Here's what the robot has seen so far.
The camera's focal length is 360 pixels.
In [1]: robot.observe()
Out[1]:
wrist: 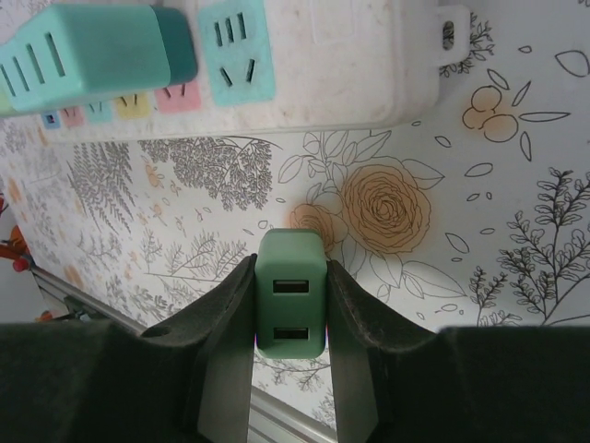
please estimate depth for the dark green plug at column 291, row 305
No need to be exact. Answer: about 13cm
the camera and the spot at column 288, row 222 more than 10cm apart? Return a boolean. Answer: true
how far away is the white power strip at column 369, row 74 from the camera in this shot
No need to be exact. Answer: about 10cm
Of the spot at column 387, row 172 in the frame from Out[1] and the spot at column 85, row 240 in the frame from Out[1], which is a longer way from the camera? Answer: the spot at column 85, row 240 in the frame from Out[1]
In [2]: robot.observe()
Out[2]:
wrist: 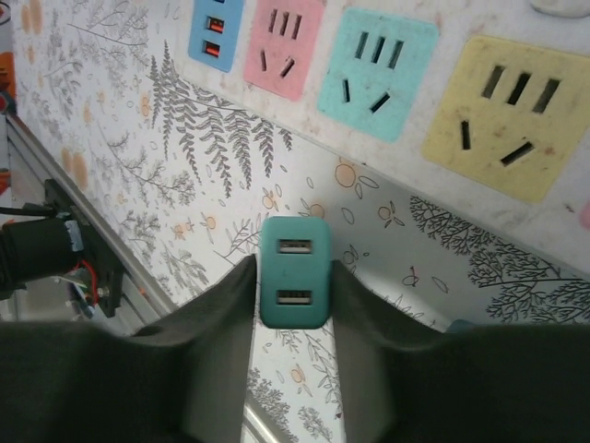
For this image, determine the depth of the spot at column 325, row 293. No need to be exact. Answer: about 13cm
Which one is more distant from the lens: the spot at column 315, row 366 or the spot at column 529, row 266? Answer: the spot at column 315, row 366
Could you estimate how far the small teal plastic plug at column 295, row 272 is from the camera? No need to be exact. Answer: about 13cm
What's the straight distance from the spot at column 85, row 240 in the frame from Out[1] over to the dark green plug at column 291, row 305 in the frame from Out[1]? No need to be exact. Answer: about 38cm
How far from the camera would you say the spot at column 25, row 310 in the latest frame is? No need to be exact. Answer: about 58cm
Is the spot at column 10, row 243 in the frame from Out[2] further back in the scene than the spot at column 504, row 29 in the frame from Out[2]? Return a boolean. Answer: true
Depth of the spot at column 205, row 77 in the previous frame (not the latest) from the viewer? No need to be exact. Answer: about 14cm
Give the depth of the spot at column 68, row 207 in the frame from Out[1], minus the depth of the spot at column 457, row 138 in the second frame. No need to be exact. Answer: 31cm
